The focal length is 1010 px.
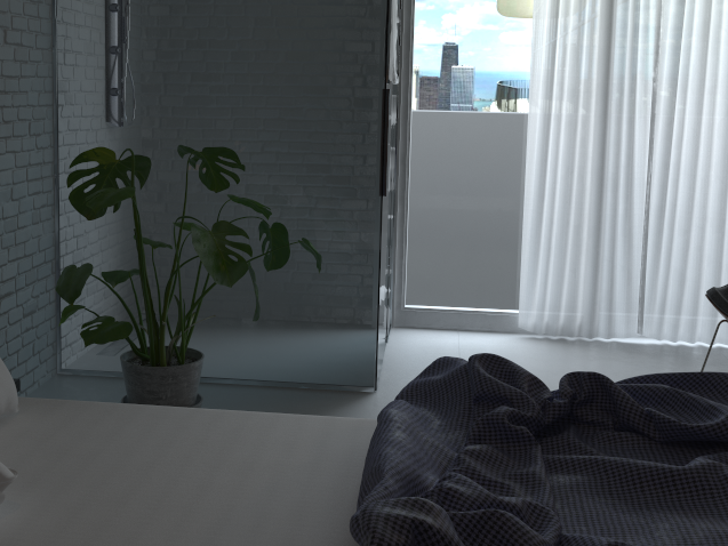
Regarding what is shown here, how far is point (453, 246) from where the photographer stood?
543 cm

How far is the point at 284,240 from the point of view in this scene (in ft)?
12.7

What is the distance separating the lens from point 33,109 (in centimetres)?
398

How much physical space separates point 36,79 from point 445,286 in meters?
2.46

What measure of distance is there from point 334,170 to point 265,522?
7.77 ft

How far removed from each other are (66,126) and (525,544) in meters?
3.21

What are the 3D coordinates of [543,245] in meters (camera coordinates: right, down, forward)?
(0.93, -0.15, 5.29)

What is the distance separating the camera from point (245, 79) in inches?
162

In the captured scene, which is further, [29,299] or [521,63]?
[521,63]

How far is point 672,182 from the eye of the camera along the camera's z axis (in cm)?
517

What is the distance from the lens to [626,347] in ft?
17.1

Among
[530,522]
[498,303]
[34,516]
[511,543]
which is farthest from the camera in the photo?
[498,303]

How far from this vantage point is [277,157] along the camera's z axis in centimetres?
416

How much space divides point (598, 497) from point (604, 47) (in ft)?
11.7

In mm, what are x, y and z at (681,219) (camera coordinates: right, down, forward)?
(1605, -273, 5204)

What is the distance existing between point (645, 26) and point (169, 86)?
94.7 inches

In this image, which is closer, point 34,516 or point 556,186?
point 34,516

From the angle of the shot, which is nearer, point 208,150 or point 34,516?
point 34,516

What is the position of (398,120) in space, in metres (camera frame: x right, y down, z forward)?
(0.18, -0.80, 5.25)

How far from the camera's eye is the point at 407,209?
5.36m

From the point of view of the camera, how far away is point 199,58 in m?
4.11

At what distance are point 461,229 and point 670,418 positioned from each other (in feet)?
10.9

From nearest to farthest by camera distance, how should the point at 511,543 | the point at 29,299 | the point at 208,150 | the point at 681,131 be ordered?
the point at 511,543 < the point at 208,150 < the point at 29,299 < the point at 681,131
